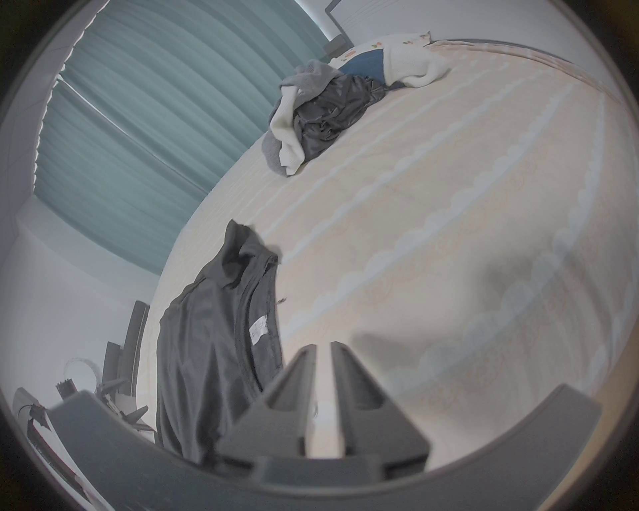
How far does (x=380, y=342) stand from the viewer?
10.0 centimetres

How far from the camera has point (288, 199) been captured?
0.858 feet

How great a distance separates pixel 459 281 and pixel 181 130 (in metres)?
1.859

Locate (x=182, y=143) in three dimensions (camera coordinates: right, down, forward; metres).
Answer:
(-1.170, -0.962, 1.070)

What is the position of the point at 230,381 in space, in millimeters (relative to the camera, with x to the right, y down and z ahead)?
(-94, 133, 147)

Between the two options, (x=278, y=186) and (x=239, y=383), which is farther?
(x=278, y=186)

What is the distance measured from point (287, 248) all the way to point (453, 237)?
16.6 cm

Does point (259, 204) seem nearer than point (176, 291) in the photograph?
Yes

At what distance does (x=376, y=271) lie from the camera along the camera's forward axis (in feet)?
0.413

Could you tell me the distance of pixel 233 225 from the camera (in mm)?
260

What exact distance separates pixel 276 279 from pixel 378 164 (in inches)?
6.97

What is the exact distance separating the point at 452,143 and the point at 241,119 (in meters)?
1.603

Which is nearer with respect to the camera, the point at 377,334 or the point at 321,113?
the point at 377,334

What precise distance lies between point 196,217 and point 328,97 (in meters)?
1.061

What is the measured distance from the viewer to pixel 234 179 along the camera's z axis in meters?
0.681

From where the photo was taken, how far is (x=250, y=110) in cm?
108.3

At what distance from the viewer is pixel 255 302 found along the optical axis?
0.190m

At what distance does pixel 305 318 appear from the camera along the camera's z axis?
0.144 m

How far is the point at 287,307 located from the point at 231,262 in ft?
0.392

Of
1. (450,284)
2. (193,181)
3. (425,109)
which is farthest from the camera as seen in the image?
(193,181)

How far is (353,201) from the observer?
17.6cm

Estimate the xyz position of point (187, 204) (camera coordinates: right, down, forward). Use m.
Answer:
(-1.353, -0.529, 1.477)

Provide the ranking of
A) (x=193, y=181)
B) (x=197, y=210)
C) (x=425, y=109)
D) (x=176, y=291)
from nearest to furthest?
(x=425, y=109) < (x=176, y=291) < (x=197, y=210) < (x=193, y=181)
